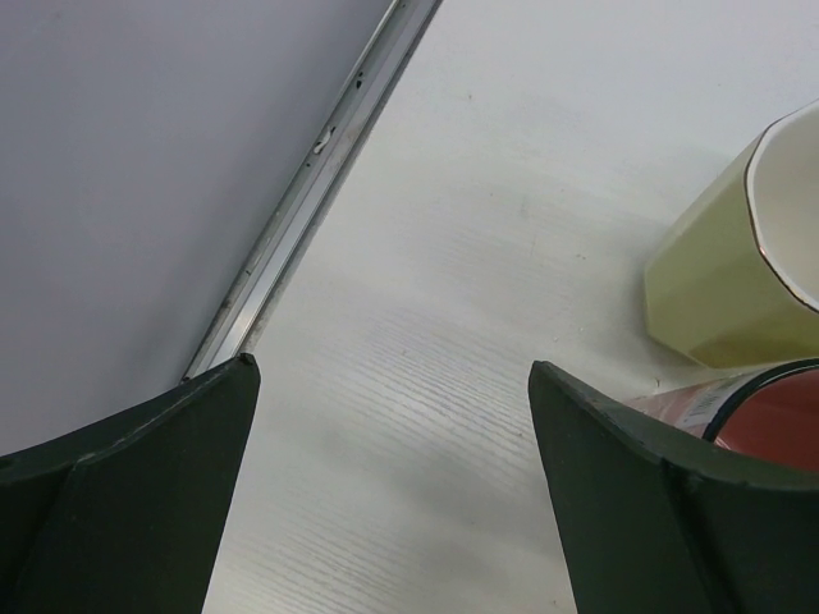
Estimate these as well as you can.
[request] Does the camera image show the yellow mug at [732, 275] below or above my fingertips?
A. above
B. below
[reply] A. above
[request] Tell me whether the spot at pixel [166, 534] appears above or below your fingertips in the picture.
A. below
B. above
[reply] A. below
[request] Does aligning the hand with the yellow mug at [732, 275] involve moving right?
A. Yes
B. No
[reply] A. Yes
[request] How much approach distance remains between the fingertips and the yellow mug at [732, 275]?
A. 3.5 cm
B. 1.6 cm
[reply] A. 3.5 cm
